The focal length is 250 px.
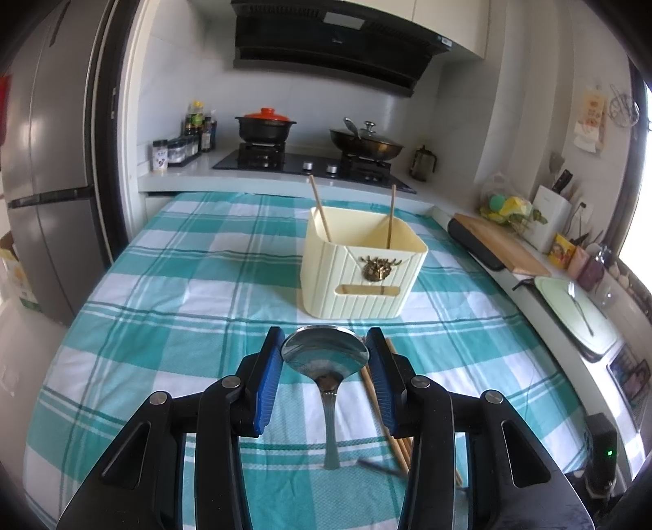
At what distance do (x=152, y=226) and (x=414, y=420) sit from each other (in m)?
0.631

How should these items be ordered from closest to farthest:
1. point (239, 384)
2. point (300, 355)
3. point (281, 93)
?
point (239, 384) → point (300, 355) → point (281, 93)

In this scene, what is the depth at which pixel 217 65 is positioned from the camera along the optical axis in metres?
0.847

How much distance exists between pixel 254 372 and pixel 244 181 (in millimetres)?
716

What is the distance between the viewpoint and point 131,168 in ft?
1.835

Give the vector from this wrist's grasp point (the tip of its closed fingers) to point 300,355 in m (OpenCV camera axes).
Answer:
(-0.010, 0.002, -0.026)

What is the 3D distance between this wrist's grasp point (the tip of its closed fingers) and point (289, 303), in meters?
0.252

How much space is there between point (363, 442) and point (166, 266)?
0.412 m

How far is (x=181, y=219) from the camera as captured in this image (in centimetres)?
53.9

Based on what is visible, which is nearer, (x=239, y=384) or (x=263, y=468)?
(x=239, y=384)

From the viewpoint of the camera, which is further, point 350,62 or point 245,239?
point 350,62

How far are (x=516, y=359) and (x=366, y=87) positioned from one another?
1299mm

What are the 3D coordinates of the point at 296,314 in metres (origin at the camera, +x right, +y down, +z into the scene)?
(-0.040, 0.065, 0.361)

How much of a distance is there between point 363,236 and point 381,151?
62.3 centimetres

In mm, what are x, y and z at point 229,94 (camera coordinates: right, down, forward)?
(-465, -860, 955)

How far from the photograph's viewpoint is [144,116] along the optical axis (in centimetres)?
54.4

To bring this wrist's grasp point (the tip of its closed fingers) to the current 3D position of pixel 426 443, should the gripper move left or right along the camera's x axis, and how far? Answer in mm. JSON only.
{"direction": "right", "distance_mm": 26}

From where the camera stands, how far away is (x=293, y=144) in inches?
45.86

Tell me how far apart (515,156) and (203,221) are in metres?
1.217

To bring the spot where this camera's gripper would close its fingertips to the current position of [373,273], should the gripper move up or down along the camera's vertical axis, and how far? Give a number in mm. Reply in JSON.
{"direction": "up", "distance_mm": 30}

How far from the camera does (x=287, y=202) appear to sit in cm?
71.2

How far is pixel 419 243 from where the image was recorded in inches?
13.99

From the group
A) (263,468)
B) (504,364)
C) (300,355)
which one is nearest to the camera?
(300,355)

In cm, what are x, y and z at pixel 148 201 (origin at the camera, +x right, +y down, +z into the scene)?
(-58.6, -22.9, 67.3)

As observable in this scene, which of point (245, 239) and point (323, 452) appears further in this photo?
point (245, 239)

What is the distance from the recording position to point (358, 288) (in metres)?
0.339

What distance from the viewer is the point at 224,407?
6.2cm
